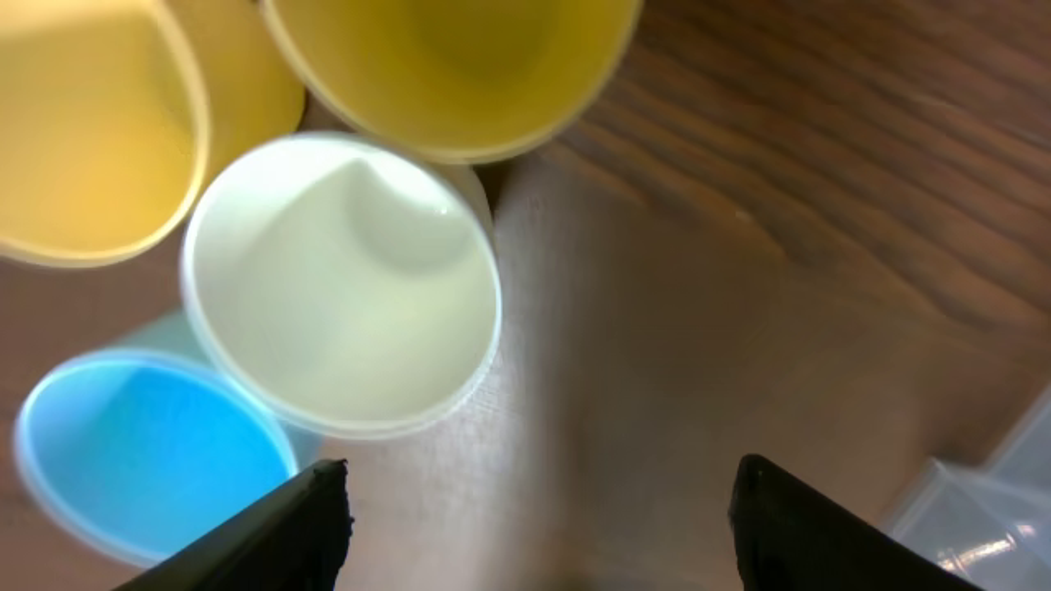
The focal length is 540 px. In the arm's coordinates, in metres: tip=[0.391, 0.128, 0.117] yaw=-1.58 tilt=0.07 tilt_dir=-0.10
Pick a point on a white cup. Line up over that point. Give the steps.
White cup: at (340, 279)
Where the gripper would land: (526, 261)
Error right in the image ~ -0.065 m
Error up in the image ~ 0.001 m
Image right, in the arm's axes = (cos(yaw), sin(yaw)) = (cos(-1.58), sin(-1.58)) = (-0.009, -1.000)
Image up, in the arm's axes = (-sin(yaw), cos(yaw)) = (1.000, -0.009)
Move = error right * image right + error up * image up = -0.065 * (-0.009, -1.000) + 0.001 * (1.000, -0.009) = (0.002, 0.065) m
Target = tip + move = (0.391, 0.128) + (0.002, 0.065) = (0.393, 0.193) m
Distance to move = sqrt(0.002**2 + 0.065**2) = 0.065 m
Lined up already (within 0.02 m)? 0.065 >= 0.02, so no
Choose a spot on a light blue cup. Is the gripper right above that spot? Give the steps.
Light blue cup: at (151, 452)
Where the gripper would land: (526, 261)
Error right in the image ~ -0.127 m
Error up in the image ~ -0.051 m
Image right, in the arm's axes = (cos(yaw), sin(yaw)) = (cos(-1.58), sin(-1.58)) = (-0.009, -1.000)
Image up, in the arm's axes = (-sin(yaw), cos(yaw)) = (1.000, -0.009)
Move = error right * image right + error up * image up = -0.127 * (-0.009, -1.000) + (-0.051) * (1.000, -0.009) = (-0.050, 0.127) m
Target = tip + move = (0.391, 0.128) + (-0.050, 0.127) = (0.341, 0.255) m
Distance to move = sqrt((-0.050)**2 + 0.127**2) = 0.136 m
Lined up (within 0.02 m)? 0.136 >= 0.02, so no
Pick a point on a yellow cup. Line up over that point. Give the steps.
Yellow cup: at (151, 84)
Where the gripper would land: (526, 261)
Error right in the image ~ -0.130 m
Error up in the image ~ 0.065 m
Image right, in the arm's axes = (cos(yaw), sin(yaw)) = (cos(-1.58), sin(-1.58)) = (-0.009, -1.000)
Image up, in the arm's axes = (-sin(yaw), cos(yaw)) = (1.000, -0.009)
Move = error right * image right + error up * image up = -0.130 * (-0.009, -1.000) + 0.065 * (1.000, -0.009) = (0.066, 0.129) m
Target = tip + move = (0.391, 0.128) + (0.066, 0.129) = (0.457, 0.257) m
Distance to move = sqrt(0.066**2 + 0.129**2) = 0.145 m
Lined up already (within 0.02 m)? 0.145 >= 0.02, so no
